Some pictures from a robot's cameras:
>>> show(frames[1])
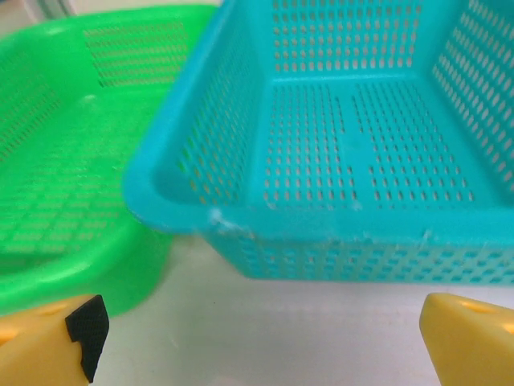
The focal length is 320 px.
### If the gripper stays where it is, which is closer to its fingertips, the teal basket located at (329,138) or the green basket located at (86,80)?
teal basket

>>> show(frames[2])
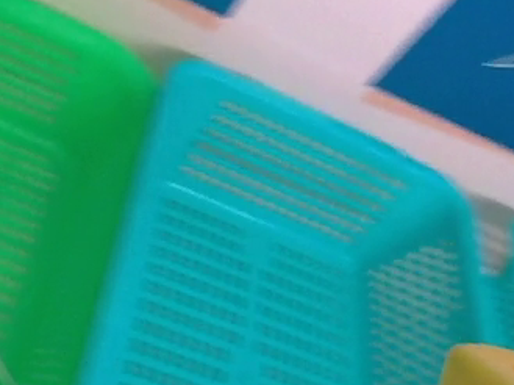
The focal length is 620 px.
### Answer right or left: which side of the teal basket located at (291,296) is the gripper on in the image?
left

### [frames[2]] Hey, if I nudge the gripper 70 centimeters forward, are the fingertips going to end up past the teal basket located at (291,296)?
Yep

